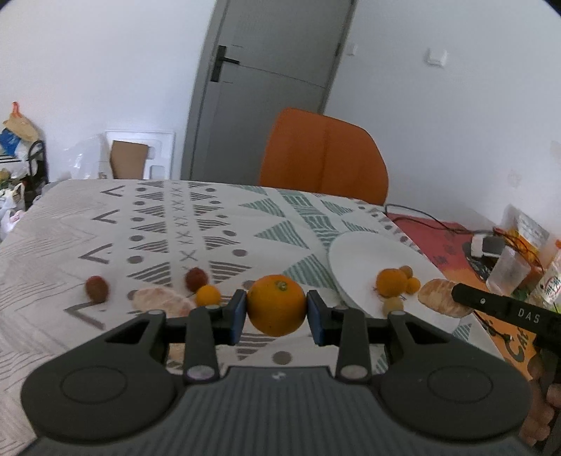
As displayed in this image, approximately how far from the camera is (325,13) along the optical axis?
4.068 feet

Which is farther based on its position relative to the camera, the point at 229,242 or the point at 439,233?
the point at 439,233

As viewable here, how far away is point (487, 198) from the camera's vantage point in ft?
2.284

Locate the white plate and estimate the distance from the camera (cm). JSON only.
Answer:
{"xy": [354, 252], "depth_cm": 35.7}

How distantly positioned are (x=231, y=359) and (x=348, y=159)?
30.83 inches

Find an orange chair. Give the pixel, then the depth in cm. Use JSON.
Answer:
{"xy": [324, 156], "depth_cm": 82.4}

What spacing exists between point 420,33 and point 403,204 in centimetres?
88.5

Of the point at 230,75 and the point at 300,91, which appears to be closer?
the point at 230,75

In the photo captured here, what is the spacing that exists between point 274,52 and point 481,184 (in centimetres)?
136.3

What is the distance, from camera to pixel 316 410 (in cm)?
4.7

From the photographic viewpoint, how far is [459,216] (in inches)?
32.19

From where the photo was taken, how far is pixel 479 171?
28.35 inches

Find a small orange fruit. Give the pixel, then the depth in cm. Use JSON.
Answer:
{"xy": [207, 295], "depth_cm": 23.5}

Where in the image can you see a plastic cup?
[506, 272]

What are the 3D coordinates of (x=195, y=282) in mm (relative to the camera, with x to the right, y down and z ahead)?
(-83, 48, 252)

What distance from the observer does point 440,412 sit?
39 mm

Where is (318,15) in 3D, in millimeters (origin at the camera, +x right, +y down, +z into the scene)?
(260, -1428, 1238)

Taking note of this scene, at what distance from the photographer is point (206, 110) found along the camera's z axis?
1425 mm

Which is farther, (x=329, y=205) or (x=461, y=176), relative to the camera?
(x=461, y=176)

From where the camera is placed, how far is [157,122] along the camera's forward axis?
1368 millimetres

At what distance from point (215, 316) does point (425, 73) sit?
1.299 meters
